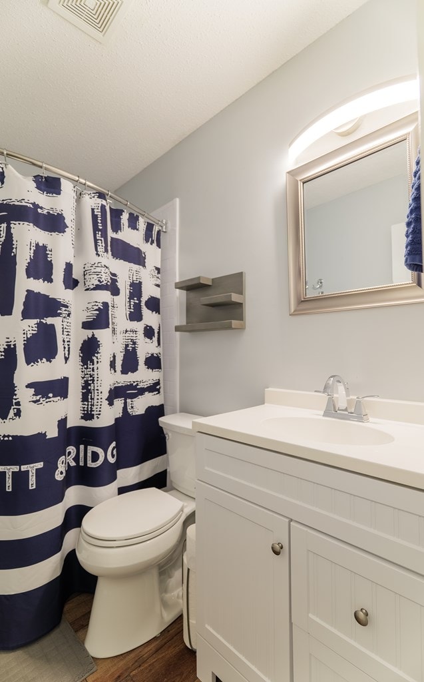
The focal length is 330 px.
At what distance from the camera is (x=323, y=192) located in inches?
54.6

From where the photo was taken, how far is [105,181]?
2518 millimetres

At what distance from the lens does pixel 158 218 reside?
2232mm

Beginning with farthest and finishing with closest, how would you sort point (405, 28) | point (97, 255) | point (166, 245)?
point (166, 245) > point (97, 255) > point (405, 28)

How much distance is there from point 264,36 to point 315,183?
0.65 metres

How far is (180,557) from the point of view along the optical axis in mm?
1575

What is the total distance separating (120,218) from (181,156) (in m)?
0.60

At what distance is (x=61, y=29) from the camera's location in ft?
4.42

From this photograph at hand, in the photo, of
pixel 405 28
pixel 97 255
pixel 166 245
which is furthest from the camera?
pixel 166 245

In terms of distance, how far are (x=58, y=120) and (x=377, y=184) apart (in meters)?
1.74

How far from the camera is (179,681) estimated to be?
1158 mm

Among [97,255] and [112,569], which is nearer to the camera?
[112,569]

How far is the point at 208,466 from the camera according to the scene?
114 centimetres

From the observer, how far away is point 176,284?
1908 mm

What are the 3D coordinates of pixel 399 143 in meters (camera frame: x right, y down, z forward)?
(0.67, -0.70, 1.18)

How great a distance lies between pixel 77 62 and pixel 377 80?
129 centimetres

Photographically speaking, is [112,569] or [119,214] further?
[119,214]

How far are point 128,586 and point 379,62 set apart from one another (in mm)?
2234

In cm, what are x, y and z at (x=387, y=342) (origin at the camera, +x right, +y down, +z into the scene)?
(64, 1, 120)

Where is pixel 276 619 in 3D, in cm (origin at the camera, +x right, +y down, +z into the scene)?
(18, 79, 94)

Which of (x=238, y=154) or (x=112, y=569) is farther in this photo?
(x=238, y=154)

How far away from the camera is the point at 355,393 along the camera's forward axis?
1273 millimetres

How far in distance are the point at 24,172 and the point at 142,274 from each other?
118cm
